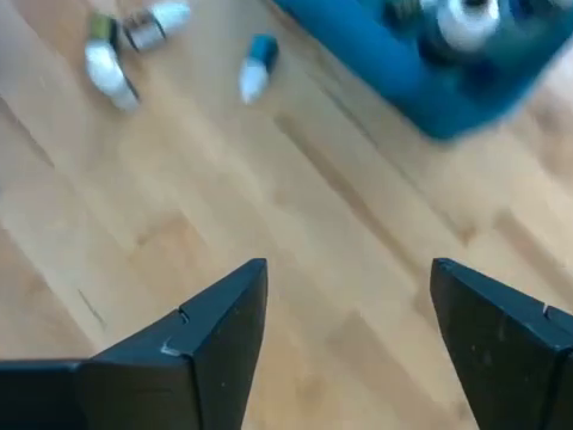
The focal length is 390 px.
how far is the bin at (455, 60) off the gripper centerline, left or right?
(A) right by 6.5 cm (B) left by 6.5 cm

A

What's the tool-frame vertical offset between the gripper's line and the bin at (455, 60)?
(A) down by 6.0 cm (B) up by 6.0 cm

B

Let me know the depth of the bin at (455, 60).
(A) 34.0 cm (B) 21.9 cm (C) 14.1 cm

B

